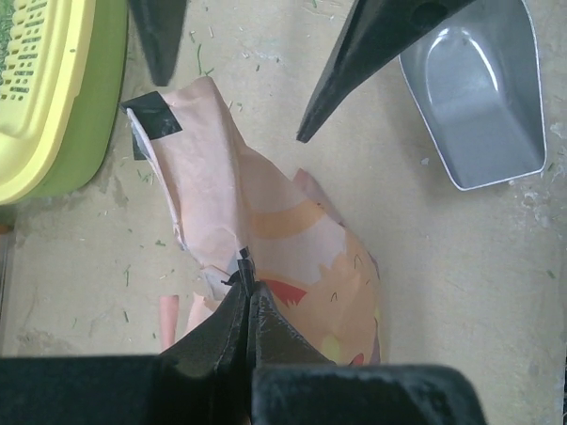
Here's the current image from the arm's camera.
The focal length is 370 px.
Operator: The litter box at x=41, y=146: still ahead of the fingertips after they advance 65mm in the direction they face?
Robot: yes
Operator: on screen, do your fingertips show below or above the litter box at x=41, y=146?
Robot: below
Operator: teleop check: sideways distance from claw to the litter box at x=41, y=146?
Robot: 162mm left
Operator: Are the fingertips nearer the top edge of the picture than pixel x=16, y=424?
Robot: yes
